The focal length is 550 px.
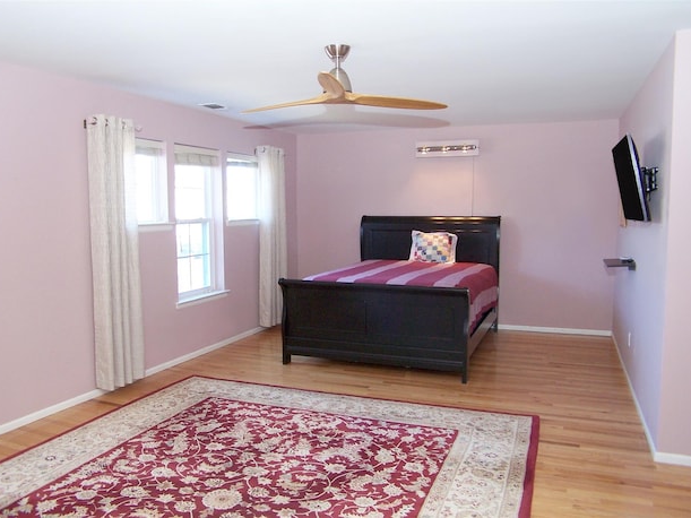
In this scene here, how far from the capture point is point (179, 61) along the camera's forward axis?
11.3ft

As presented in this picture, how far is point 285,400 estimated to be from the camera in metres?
4.05

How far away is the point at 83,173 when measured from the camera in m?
3.99

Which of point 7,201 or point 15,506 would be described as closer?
point 15,506

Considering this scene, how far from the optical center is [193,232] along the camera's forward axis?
540 cm

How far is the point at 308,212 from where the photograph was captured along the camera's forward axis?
7188 millimetres

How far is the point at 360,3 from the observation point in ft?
8.07

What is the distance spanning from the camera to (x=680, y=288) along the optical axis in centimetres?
294

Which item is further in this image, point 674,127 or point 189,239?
point 189,239

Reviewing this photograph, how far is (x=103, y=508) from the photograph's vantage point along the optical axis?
2.60 m

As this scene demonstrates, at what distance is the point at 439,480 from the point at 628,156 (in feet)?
7.20

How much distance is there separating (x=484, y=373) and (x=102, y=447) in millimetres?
2997

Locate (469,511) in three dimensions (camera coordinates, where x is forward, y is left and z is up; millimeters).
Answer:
(2568, -582, -1182)

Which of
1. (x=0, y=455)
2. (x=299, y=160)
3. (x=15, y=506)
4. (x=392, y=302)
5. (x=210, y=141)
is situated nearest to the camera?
(x=15, y=506)

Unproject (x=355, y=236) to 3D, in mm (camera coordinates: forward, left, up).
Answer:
(6996, -130, 281)

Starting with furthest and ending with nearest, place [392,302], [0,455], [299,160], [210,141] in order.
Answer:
[299,160]
[210,141]
[392,302]
[0,455]

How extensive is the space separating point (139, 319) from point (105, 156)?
1.28 m

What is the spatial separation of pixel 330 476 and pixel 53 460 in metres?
1.57

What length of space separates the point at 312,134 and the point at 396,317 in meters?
3.26

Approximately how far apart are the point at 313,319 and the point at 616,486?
2736mm

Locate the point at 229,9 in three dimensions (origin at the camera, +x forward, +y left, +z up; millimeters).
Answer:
(2551, 541, 1158)

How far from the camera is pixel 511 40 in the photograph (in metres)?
3.01
